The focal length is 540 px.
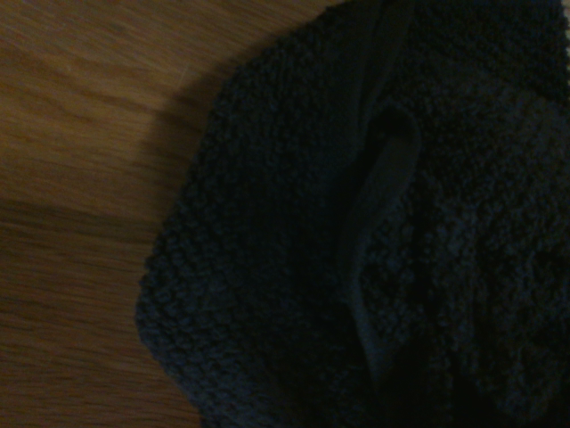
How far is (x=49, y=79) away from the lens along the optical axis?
16.9 centimetres

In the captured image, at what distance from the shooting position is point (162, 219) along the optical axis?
0.538 ft

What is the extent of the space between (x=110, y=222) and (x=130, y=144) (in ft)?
0.081

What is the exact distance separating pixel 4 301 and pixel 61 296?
17 millimetres

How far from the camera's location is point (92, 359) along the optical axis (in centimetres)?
16.1

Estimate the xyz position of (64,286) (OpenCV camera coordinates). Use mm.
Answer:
(-66, 23, 163)

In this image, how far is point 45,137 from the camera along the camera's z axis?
167 millimetres

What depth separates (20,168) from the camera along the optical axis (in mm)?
166

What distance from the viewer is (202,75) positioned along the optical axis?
16.9 centimetres

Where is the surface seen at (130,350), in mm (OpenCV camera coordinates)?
(-46, 42, 160)

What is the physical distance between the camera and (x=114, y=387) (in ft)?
0.523

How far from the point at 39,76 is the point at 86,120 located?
0.80 inches

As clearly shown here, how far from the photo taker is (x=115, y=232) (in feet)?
0.538

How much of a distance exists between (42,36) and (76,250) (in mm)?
68

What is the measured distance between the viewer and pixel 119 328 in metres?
0.161

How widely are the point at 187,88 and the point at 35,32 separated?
0.051 metres

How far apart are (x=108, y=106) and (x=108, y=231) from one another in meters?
0.039

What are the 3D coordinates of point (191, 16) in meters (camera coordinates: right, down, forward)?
(-0.030, -0.061, 0.171)
